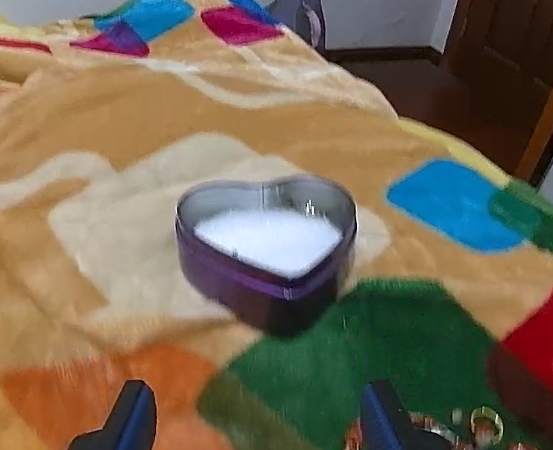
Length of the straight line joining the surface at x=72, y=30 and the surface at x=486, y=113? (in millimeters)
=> 1730
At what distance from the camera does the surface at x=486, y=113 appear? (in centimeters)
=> 190
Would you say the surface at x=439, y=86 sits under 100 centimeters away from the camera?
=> No
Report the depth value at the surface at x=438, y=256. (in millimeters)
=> 280
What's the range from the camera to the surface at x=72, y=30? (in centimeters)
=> 73
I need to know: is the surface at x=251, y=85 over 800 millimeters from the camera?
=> No
